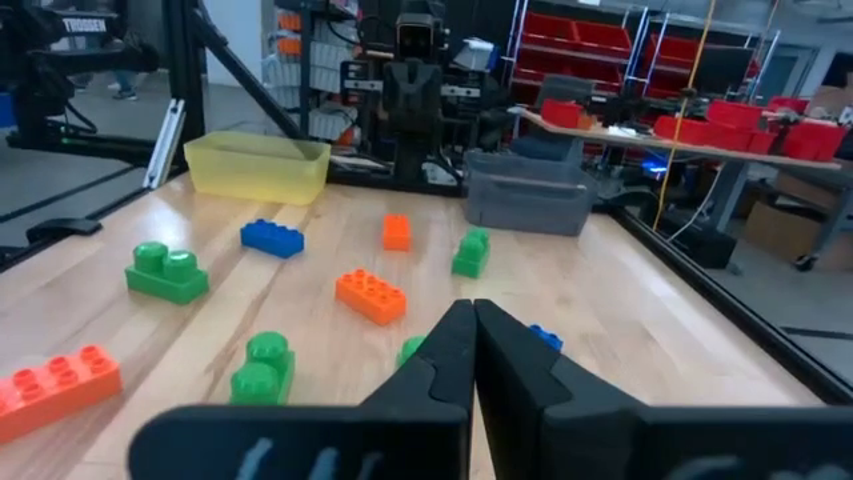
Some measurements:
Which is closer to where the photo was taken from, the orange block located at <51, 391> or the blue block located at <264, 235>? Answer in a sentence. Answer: Looking at the orange block located at <51, 391> and the blue block located at <264, 235>, what sits nearer the lens is the orange block.
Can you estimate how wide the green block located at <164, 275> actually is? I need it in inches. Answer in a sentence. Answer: Width-wise, the green block located at <164, 275> comes in at 1.6in.
